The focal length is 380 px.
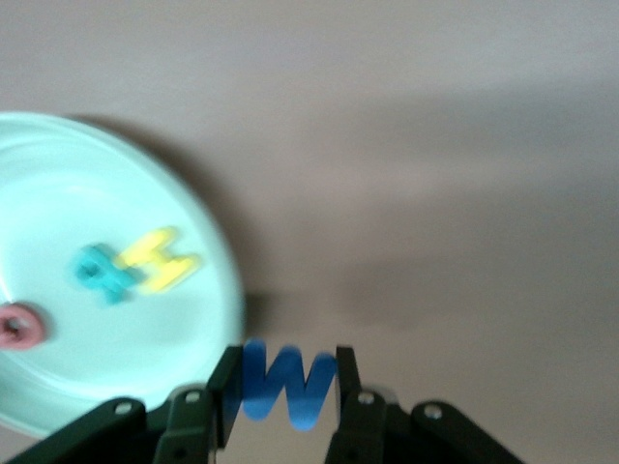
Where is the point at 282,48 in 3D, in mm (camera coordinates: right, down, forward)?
(-15, -93, 184)

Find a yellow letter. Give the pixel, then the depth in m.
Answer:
(159, 262), 0.207 m

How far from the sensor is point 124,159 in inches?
7.48

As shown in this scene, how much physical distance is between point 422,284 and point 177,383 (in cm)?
16.3

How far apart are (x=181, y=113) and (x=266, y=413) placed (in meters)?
0.15

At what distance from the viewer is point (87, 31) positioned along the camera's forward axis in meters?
0.18

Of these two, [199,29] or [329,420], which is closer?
[199,29]

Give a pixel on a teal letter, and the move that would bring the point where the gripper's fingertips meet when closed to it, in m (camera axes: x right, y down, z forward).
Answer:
(102, 273), offset (-0.111, -0.041, 0.050)

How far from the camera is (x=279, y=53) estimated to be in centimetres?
18.5

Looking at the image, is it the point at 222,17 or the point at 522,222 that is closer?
the point at 222,17

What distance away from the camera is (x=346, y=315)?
0.23m

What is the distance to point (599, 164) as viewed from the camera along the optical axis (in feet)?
0.65

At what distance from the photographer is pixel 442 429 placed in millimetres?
100

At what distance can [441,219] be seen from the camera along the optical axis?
209 millimetres

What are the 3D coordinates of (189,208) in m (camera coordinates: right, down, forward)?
(-0.065, -0.015, 0.198)

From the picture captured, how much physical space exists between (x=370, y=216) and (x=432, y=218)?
3.5 cm

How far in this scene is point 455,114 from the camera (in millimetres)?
191

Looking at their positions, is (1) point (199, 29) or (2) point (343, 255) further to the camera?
(2) point (343, 255)

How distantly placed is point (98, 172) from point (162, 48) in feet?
0.24
